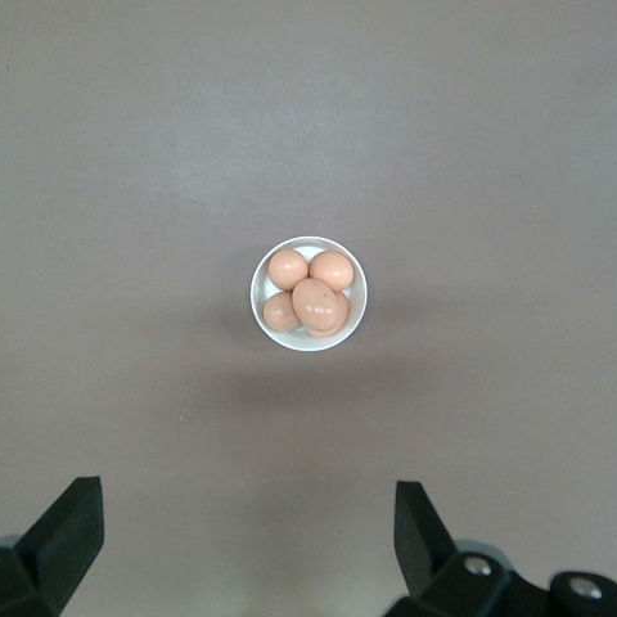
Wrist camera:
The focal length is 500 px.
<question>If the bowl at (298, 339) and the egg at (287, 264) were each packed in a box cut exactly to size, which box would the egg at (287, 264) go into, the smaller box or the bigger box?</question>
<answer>The smaller box</answer>
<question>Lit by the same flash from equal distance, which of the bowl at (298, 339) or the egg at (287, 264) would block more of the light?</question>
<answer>The bowl</answer>
